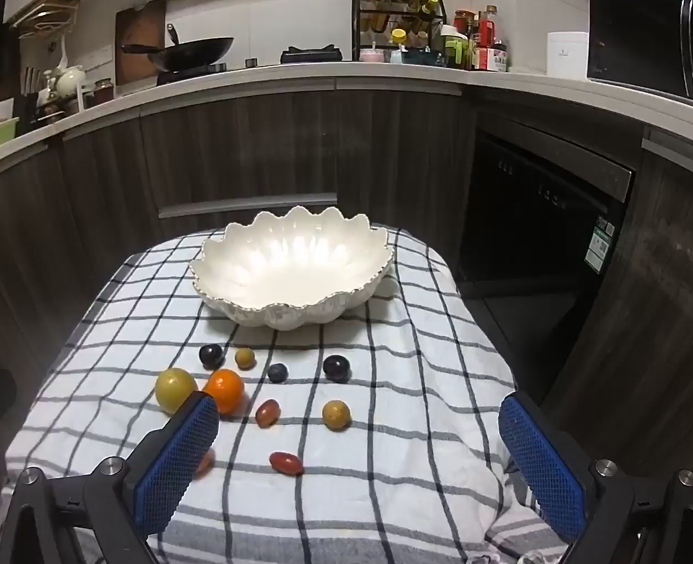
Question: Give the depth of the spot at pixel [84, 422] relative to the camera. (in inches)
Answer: 11.1 inches.

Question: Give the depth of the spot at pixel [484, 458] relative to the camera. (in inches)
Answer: 9.8 inches.

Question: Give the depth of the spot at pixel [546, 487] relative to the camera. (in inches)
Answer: 2.6 inches.

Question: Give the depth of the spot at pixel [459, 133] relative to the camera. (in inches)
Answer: 35.8 inches.

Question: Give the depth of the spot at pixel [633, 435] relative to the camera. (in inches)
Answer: 13.2 inches.

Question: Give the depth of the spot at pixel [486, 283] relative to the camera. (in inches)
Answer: 36.0 inches.

